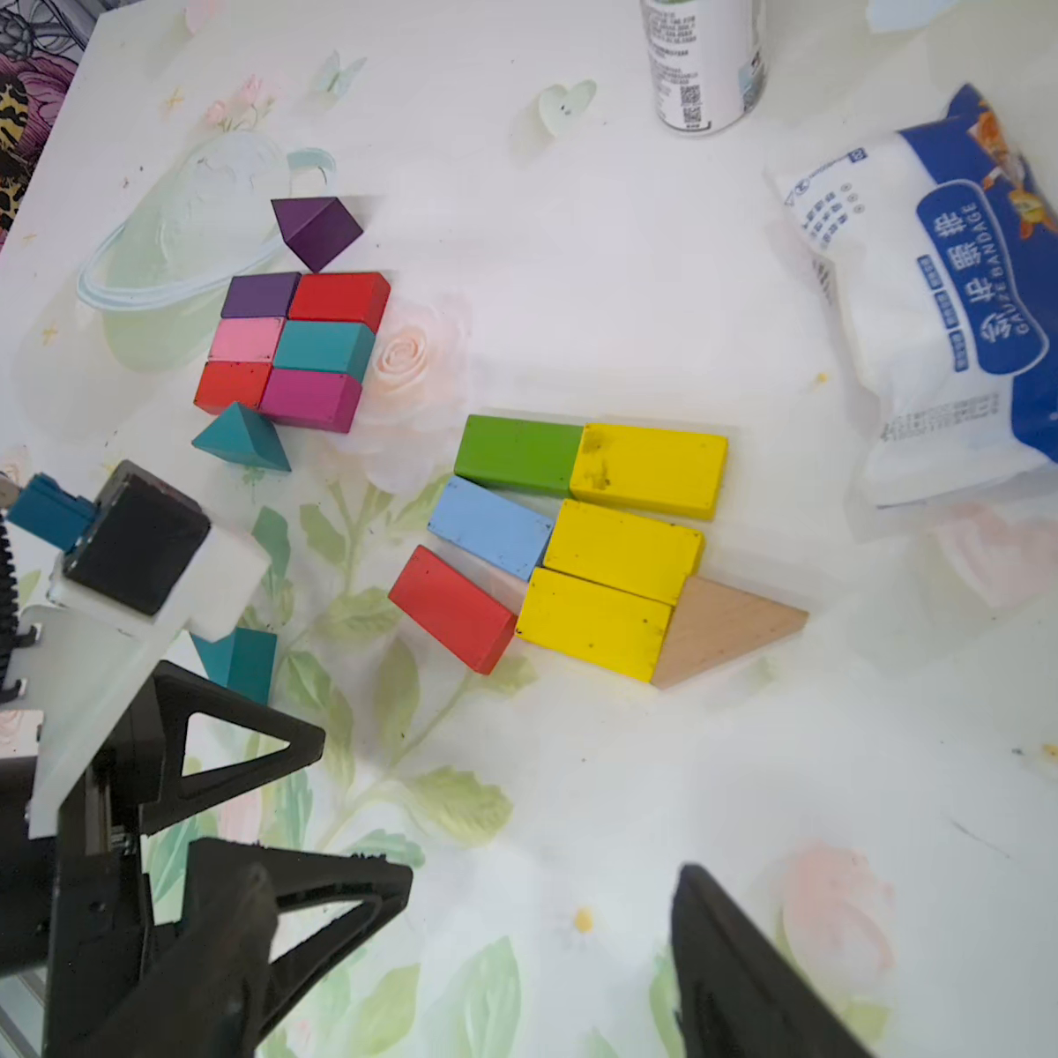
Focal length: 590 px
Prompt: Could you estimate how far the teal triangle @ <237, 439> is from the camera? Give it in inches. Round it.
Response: Approximately 14 inches.

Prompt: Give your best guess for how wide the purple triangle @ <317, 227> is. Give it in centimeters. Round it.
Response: Looks like 4 centimeters.

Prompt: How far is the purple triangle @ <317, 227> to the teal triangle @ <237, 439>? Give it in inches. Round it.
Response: Approximately 5 inches.

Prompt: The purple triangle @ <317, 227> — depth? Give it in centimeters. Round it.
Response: It's 36 centimeters away.

